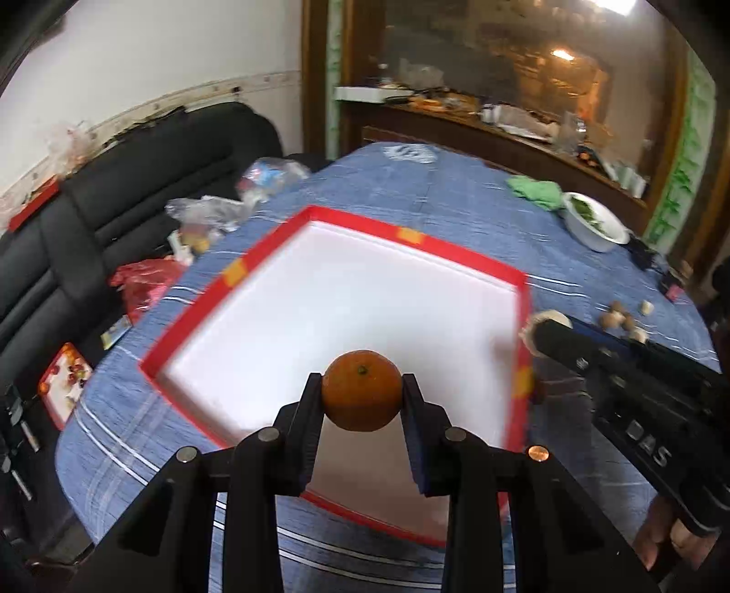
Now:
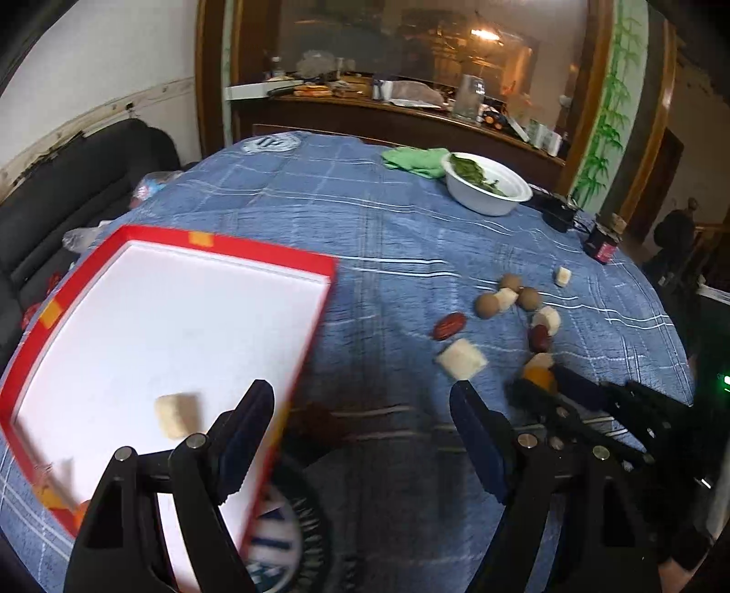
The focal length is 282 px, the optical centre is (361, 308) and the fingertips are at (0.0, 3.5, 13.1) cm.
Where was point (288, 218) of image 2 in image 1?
[468, 231]
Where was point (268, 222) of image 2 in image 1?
[451, 231]
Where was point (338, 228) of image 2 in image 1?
[508, 247]
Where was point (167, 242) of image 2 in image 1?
[364, 230]
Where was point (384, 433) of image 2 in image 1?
[572, 393]
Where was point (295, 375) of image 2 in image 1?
[515, 357]
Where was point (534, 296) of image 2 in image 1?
[632, 320]
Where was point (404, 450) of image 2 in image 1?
[588, 405]
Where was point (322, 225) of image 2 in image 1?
[497, 242]
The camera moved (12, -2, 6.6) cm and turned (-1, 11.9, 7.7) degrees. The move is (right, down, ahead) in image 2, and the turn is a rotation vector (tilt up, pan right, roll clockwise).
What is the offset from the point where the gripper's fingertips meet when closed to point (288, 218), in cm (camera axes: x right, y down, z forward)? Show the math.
Same point in image 1: (468, 231)
Lens distortion: too large to triangulate
Depth by eye ≈ 25.4 cm
Right of the camera ≈ -7.0 cm
Down from the camera ≈ -8.6 cm
From the fingertips = (right, down, depth) - fingertips = (-7.0, -8.6, 25.4) - (0.0, 3.5, 13.1) = (-7.0, -12.1, 12.3) cm
Between the fingers? no
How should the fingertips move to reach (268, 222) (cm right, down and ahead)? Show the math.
Same point in image 1: (451, 231)
Lens distortion: too large to triangulate
Depth by eye ≈ 25.4 cm
Right of the camera ≈ -9.1 cm
Down from the camera ≈ -8.3 cm
From the fingertips = (right, down, depth) - fingertips = (-9.1, -8.3, 25.4) - (0.0, 3.5, 13.1) = (-9.1, -11.8, 12.3) cm
Between the fingers? no
